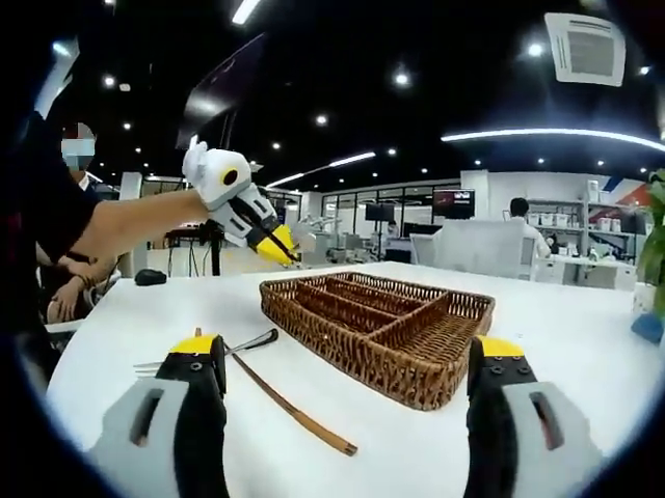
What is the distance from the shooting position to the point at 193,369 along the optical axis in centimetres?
6.5

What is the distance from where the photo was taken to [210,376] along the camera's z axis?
66 mm

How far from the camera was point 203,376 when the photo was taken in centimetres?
6.3

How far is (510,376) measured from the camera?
0.057 m

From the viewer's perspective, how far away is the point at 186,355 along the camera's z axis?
0.241ft

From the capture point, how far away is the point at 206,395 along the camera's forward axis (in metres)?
0.054

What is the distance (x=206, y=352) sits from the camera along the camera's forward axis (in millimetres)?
81

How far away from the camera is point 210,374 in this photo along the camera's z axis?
6.7cm
